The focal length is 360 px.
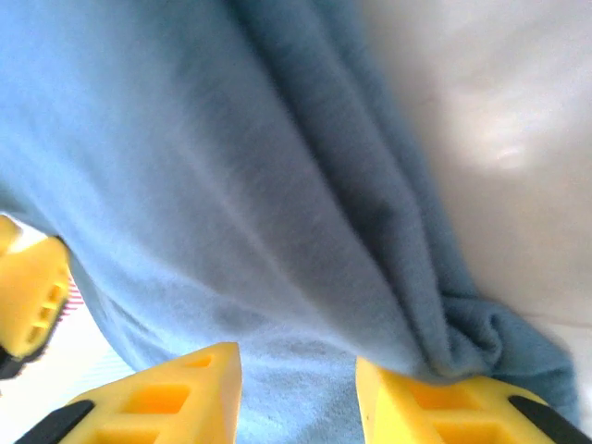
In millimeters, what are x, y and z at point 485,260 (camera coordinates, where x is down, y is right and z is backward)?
(7, 37, -70)

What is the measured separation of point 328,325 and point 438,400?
0.096 feet

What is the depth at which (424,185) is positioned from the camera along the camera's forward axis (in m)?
0.070

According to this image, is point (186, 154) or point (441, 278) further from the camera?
point (186, 154)

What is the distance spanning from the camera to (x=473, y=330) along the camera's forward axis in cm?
7.5

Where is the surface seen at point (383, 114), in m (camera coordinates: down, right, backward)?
(-0.020, 0.017, -0.068)

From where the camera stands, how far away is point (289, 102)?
0.075 meters

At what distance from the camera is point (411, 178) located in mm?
71

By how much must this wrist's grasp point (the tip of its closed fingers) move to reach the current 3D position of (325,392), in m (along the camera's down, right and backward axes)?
(0.020, 0.009, -0.025)

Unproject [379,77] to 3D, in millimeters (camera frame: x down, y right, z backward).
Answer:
(-26, 16, -65)

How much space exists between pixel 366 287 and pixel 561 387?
4.3 centimetres

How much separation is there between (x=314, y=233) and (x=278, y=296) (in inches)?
1.19

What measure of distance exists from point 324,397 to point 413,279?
65 millimetres

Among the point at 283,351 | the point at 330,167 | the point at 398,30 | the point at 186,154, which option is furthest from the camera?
the point at 283,351

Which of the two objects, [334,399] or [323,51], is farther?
[334,399]

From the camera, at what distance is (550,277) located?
0.203ft

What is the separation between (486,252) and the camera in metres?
0.068

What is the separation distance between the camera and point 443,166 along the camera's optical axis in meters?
0.065

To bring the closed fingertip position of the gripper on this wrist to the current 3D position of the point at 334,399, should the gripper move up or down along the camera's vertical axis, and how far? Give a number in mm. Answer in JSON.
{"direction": "down", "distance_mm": 21}

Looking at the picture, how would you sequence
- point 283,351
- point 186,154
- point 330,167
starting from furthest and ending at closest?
point 283,351 > point 186,154 > point 330,167

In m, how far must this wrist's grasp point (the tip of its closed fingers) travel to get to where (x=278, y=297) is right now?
0.020

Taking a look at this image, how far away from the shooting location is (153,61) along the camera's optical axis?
0.286ft

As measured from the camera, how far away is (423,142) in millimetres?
66

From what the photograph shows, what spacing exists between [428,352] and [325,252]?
1.19 inches

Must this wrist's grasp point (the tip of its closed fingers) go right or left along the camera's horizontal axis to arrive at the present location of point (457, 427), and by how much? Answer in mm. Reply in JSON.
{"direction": "right", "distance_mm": 25}

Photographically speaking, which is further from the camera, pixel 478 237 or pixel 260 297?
pixel 260 297
